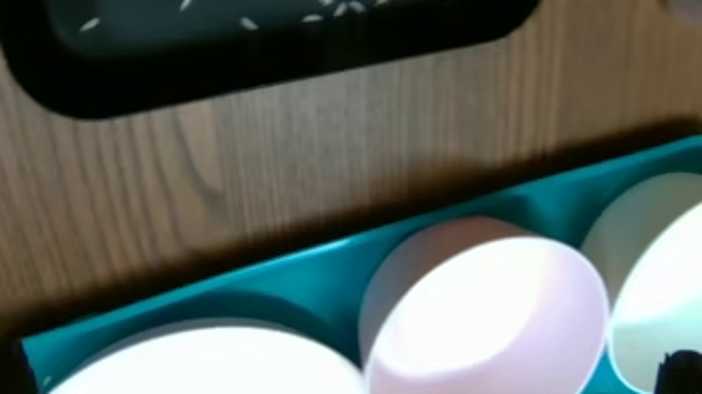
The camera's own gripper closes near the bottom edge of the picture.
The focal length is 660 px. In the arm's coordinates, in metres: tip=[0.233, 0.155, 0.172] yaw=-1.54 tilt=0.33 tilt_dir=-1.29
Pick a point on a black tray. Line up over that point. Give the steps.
Black tray: at (157, 59)
Spot straight below the gripper: (211, 92)
Gap right in the image ≈ -0.016 m
Gap up in the image ≈ 0.005 m
Image right, in the arm's axes = (cos(yaw), sin(yaw)) = (cos(-1.54), sin(-1.54)) = (0.031, -1.000)
Image up, in the arm's axes = (-sin(yaw), cos(yaw)) = (1.000, 0.031)
Move = gap right × image right + gap up × image up = -0.016 × (0.031, -1.000) + 0.005 × (1.000, 0.031) = (0.005, 0.016) m
New position = tip + move = (0.233, 0.155) + (0.005, 0.016) = (0.238, 0.171) m
Distance to move = √(0.005² + 0.016²) = 0.017 m
Lined up before the move (within 0.02 m)? 0.017 < 0.02, so yes
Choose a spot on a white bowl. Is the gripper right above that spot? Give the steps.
White bowl: at (694, 244)
Spot straight below the gripper: (211, 92)
Gap right in the image ≈ 0.247 m
Gap up in the image ≈ -0.107 m
Image right, in the arm's axes = (cos(yaw), sin(yaw)) = (cos(-1.54), sin(-1.54)) = (0.031, -1.000)
Image up, in the arm's axes = (-sin(yaw), cos(yaw)) = (1.000, 0.031)
Move = gap right × image right + gap up × image up = 0.247 × (0.031, -1.000) + (-0.107) × (1.000, 0.031) = (-0.099, -0.250) m
New position = tip + move = (0.233, 0.155) + (-0.099, -0.250) = (0.134, -0.095) m
Distance to move = √((-0.099)² + (-0.250)²) = 0.269 m
Lined up (within 0.02 m)? 0.269 ≥ 0.02, so no
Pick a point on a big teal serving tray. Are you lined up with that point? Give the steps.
Big teal serving tray: at (300, 290)
Spot straight below the gripper: (211, 92)
Gap right in the image ≈ 0.038 m
Gap up in the image ≈ -0.106 m
Image right, in the arm's axes = (cos(yaw), sin(yaw)) = (cos(-1.54), sin(-1.54)) = (0.031, -1.000)
Image up, in the arm's axes = (-sin(yaw), cos(yaw)) = (1.000, 0.031)
Move = gap right × image right + gap up × image up = 0.038 × (0.031, -1.000) + (-0.106) × (1.000, 0.031) = (-0.105, -0.041) m
New position = tip + move = (0.233, 0.155) + (-0.105, -0.041) = (0.128, 0.114) m
Distance to move = √((-0.105)² + (-0.041)²) = 0.113 m
Lined up (within 0.02 m)? 0.113 ≥ 0.02, so no
